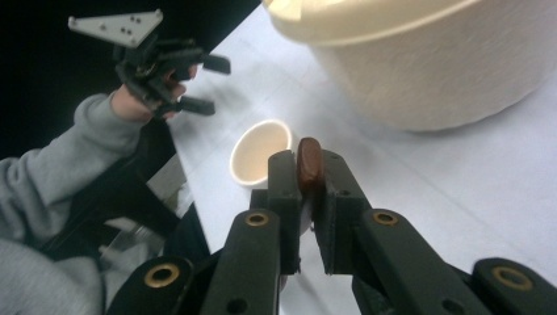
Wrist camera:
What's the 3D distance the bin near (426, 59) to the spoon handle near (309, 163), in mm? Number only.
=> 113
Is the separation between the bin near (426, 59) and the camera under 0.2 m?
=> yes
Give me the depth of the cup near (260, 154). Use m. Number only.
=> 0.271
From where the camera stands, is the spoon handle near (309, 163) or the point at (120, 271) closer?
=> spoon handle near (309, 163)
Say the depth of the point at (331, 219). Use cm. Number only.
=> 7.9
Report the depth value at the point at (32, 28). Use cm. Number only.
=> 90.5
